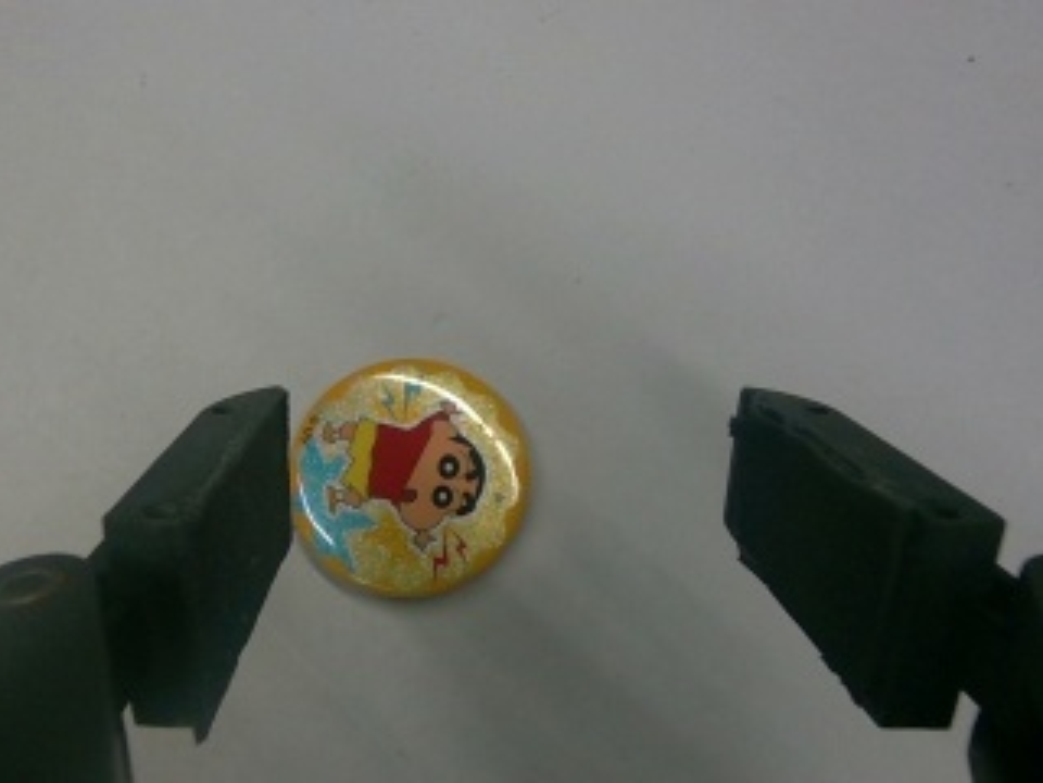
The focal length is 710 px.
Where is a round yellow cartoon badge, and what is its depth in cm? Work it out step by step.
Location: (409, 451)
Edge pixels: (409, 360), (409, 595)
Apparent size = 595 - 360 = 235 px
Physical size ~ 4.3 cm
Distance = focal length * physical size / apparent size = 710 * 4.3 / 235 = 13.0 cm
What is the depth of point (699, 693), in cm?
12.4
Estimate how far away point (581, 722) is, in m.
0.121
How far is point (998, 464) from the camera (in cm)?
13.9
